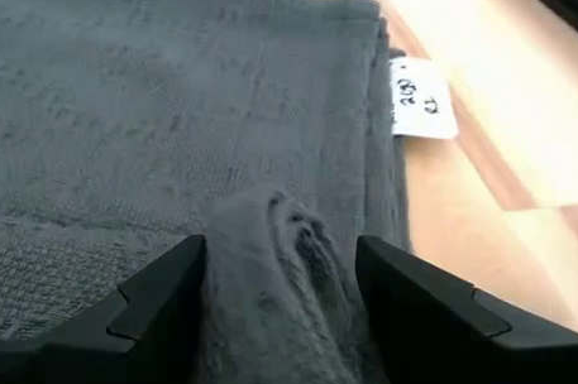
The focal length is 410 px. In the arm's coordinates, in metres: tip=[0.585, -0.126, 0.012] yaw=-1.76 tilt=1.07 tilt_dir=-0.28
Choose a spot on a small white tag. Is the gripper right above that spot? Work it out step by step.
Small white tag: at (412, 116)
Spot straight below the gripper: (286, 260)
Gap right in the picture ≈ 0.062 m
Gap up in the picture ≈ 0.080 m
Picture right, in the arm's axes = (cos(yaw), sin(yaw)) = (cos(-1.76), sin(-1.76)) = (-0.188, -0.982)
Picture up, in the arm's axes = (-sin(yaw), cos(yaw)) = (0.982, -0.188)
Move = gap right × picture right + gap up × picture up = 0.062 × (-0.188, -0.982) + 0.080 × (0.982, -0.188) = (0.067, -0.076) m
Target = tip + move = (0.585, -0.126) + (0.067, -0.076) = (0.652, -0.202) m
Length of the move = √(0.067² + (-0.076)²) = 0.101 m
Lined up (within 0.02 m)? 0.101 ≥ 0.02, so no
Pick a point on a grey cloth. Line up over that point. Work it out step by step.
Grey cloth: at (84, 91)
Spot straight below the gripper: (286, 260)
Gap right in the picture ≈ -0.074 m
Gap up in the picture ≈ 0.075 m
Picture right, in the arm's axes = (cos(yaw), sin(yaw)) = (cos(-1.76), sin(-1.76)) = (-0.188, -0.982)
Picture up, in the arm's axes = (-sin(yaw), cos(yaw)) = (0.982, -0.188)
Move = gap right × picture right + gap up × picture up = -0.074 × (-0.188, -0.982) + 0.075 × (0.982, -0.188) = (0.088, 0.059) m
Target = tip + move = (0.585, -0.126) + (0.088, 0.059) = (0.673, -0.067) m
Length of the move = √(0.088² + 0.059²) = 0.106 m
Lined up before moving (within 0.02 m)? 0.106 ≥ 0.02, so no
